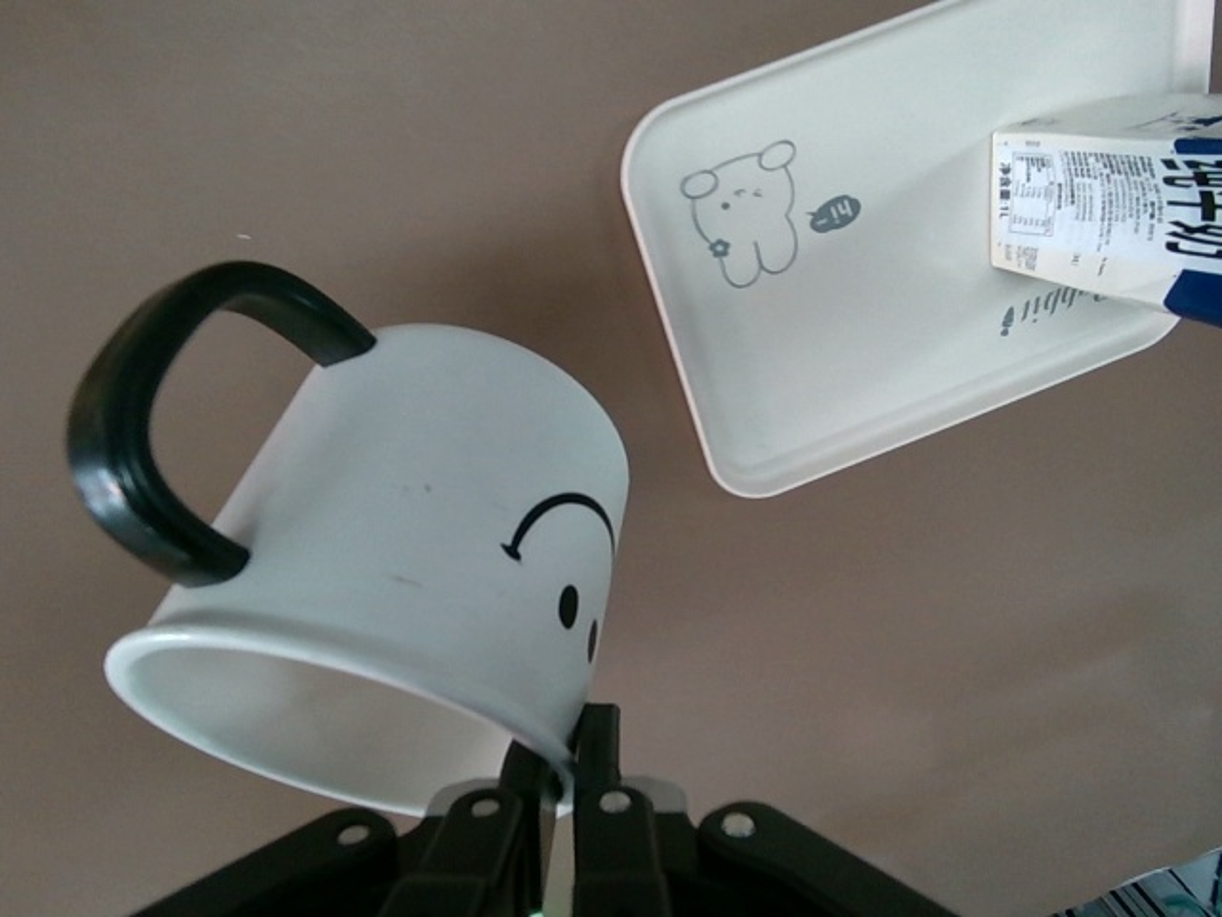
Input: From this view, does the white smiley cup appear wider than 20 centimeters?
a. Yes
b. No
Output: b.
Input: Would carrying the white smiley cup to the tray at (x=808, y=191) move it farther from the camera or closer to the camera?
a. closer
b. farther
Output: b.
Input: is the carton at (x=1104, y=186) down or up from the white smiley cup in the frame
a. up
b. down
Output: a.
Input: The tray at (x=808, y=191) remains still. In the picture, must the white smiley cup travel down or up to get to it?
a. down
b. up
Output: b.
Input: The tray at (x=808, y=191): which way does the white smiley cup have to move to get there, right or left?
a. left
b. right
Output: b.
